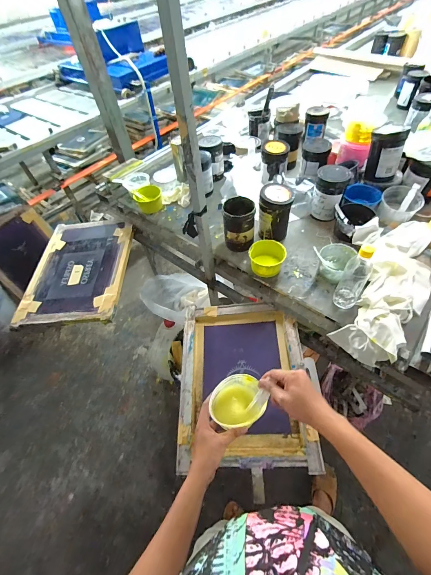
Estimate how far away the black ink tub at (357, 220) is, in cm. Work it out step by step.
Endpoints: (334, 216), (375, 216)
Actual size ~ 14.3 cm
Apparent size = 375 - 334 = 41 px
Focal length ~ 270 px
Distance from the camera = focal length * actual size / apparent size = 270 * 14.3 / 41 = 94.2 cm
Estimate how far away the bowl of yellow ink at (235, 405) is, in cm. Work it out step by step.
Endpoints: (209, 401), (268, 401)
Actual size ~ 13.2 cm
Apparent size = 268 - 209 = 59 px
Distance from the camera = focal length * actual size / apparent size = 270 * 13.2 / 59 = 60.4 cm
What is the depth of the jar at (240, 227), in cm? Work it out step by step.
Endpoints: (238, 196), (238, 252)
Actual size ~ 19.3 cm
Apparent size = 252 - 196 = 56 px
Distance from the camera = focal length * actual size / apparent size = 270 * 19.3 / 56 = 93.1 cm
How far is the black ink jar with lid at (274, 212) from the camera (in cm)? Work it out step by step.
Endpoints: (279, 183), (270, 239)
Actual size ~ 19.7 cm
Apparent size = sqrt((279 - 270)**2 + (239 - 183)**2) = 57 px
Distance from the camera = focal length * actual size / apparent size = 270 * 19.7 / 57 = 93.3 cm
